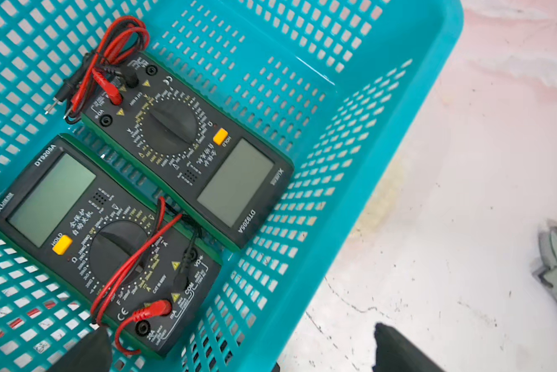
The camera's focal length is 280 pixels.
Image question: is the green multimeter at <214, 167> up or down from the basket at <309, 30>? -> down
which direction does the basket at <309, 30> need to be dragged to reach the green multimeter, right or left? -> left
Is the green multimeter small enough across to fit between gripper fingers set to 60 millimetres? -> no
